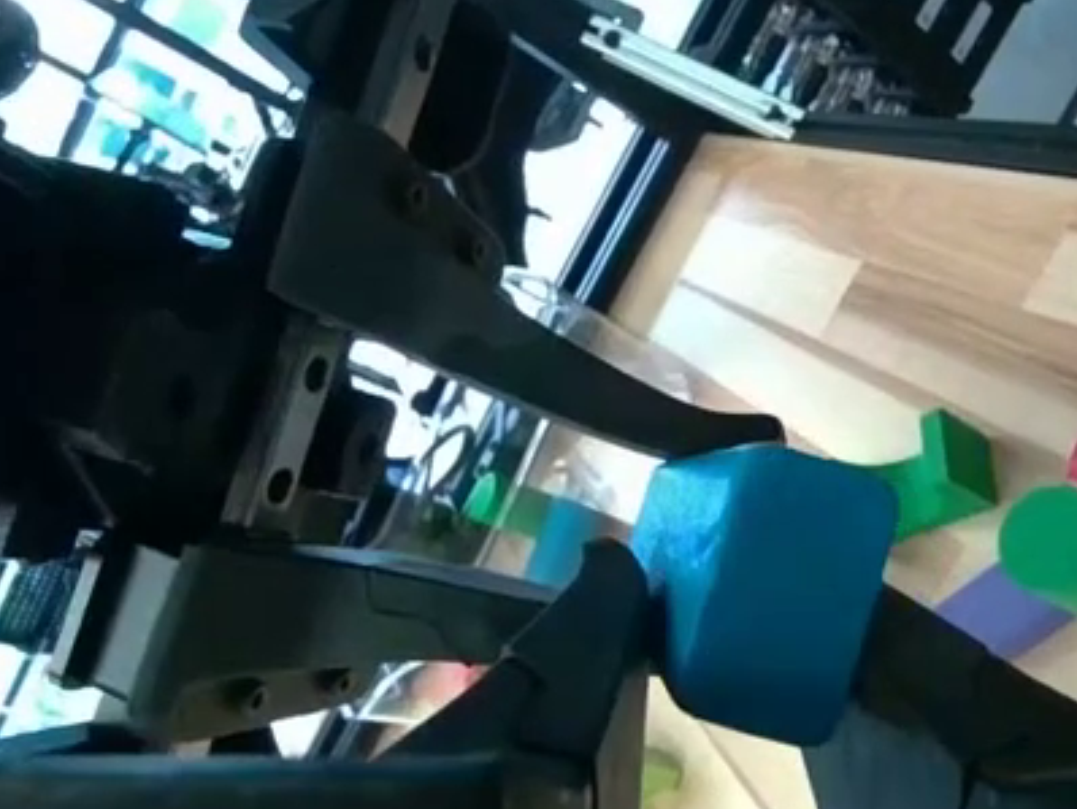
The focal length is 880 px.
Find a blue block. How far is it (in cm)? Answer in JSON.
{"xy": [764, 531], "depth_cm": 7.5}
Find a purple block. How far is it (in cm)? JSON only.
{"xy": [997, 612], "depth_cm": 27.9}
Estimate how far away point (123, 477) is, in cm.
13.4
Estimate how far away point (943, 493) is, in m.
0.309
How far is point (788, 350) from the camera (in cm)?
44.0
